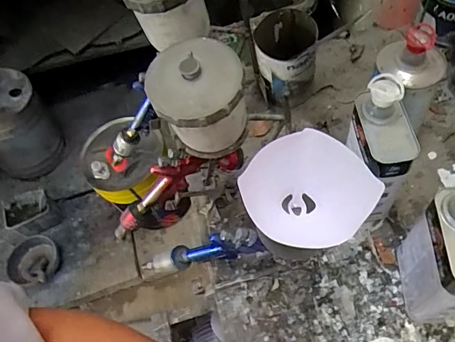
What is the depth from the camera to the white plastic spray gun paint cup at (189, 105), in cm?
46.4
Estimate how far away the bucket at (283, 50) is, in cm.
73.1
